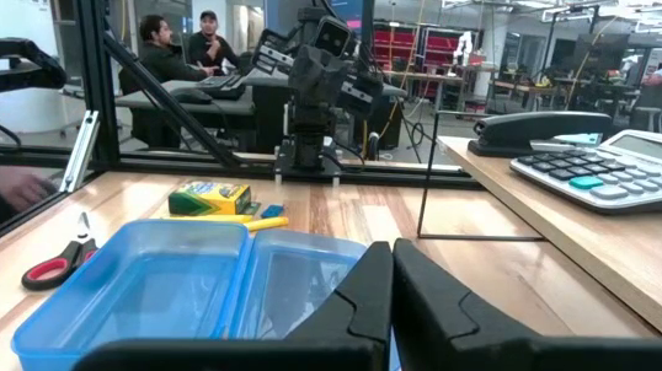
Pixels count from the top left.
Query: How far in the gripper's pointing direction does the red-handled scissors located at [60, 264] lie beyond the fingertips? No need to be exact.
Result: approximately 25 cm
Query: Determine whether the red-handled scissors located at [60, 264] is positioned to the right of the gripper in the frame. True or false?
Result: false
